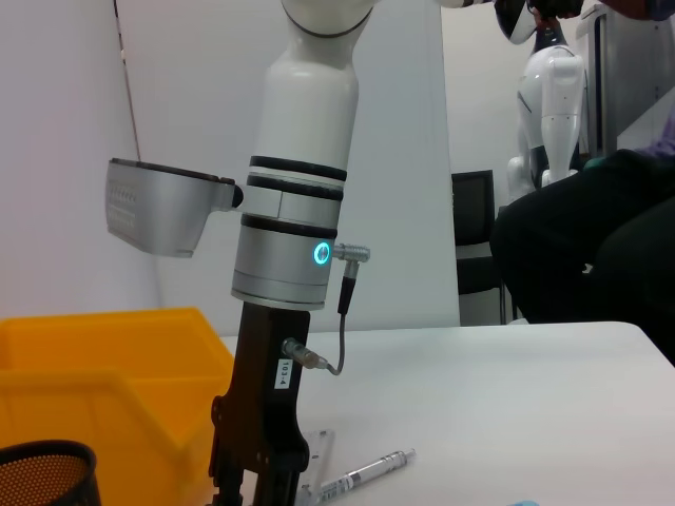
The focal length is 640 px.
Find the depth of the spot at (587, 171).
123.6 cm

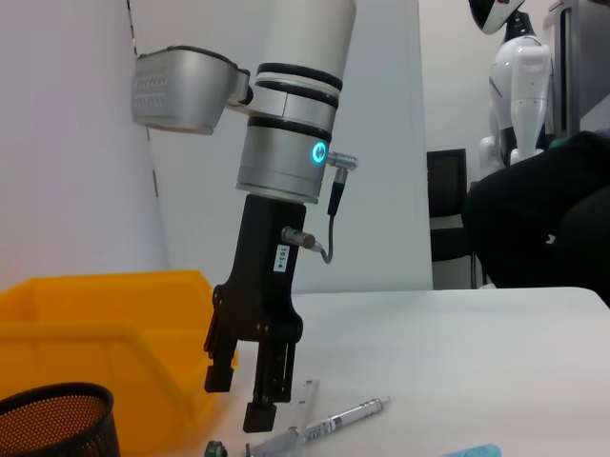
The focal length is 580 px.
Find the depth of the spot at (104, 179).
74.7 cm

